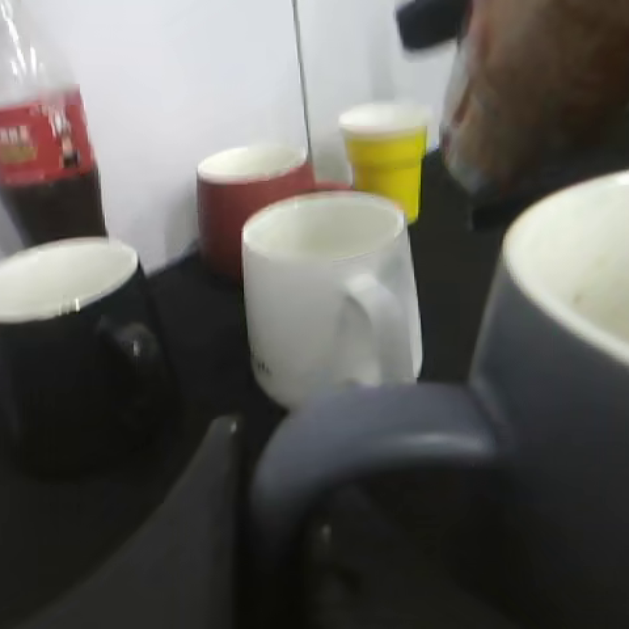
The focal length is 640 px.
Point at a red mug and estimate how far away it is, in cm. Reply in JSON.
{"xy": [248, 197], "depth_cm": 42.4}
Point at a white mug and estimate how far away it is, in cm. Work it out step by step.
Location: (333, 302)
Endpoints: (245, 309), (415, 286)
Apparent size = √((415 − 245)² + (309 − 286)²) = 172 px
Actual size ≈ 8.3 cm
Depth = focal length × actual size / apparent size = 640 × 8.3 / 172 = 30.9 cm
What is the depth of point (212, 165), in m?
0.472
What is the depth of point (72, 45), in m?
0.427
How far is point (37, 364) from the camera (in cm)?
28.0
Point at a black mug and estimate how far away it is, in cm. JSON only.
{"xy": [71, 341], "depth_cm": 27.7}
